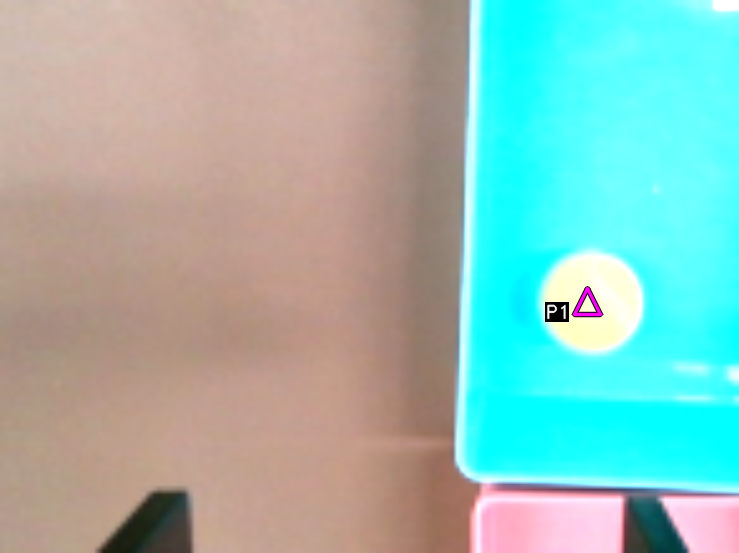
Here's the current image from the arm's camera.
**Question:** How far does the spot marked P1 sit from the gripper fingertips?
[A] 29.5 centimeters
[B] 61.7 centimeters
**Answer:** [A] 29.5 centimeters

